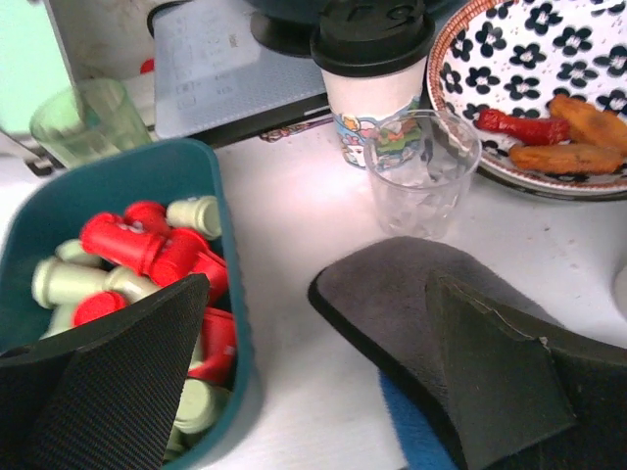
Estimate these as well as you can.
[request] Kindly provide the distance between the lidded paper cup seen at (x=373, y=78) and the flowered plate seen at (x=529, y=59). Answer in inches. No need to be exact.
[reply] 6in.
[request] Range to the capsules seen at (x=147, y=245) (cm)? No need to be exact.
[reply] 27cm.
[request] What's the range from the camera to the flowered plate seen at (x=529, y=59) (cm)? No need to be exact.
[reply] 32cm.
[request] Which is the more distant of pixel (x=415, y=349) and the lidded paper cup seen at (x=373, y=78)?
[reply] The lidded paper cup seen at (x=373, y=78).
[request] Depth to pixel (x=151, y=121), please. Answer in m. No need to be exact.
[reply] 0.44m.
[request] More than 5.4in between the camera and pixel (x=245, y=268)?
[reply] Yes.
